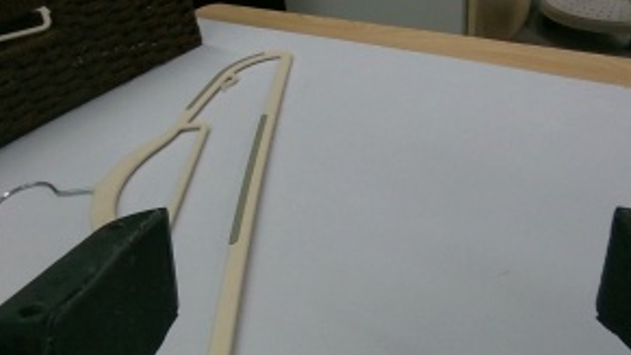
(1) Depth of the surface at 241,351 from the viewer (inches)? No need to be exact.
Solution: roughly 9 inches
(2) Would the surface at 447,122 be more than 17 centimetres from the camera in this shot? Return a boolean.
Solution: true
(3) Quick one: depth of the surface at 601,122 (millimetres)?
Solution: roughly 322 millimetres
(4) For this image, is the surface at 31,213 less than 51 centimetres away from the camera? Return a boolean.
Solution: true
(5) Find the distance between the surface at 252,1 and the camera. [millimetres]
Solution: roughly 1486 millimetres
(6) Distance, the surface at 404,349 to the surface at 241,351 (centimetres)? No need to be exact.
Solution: roughly 8 centimetres
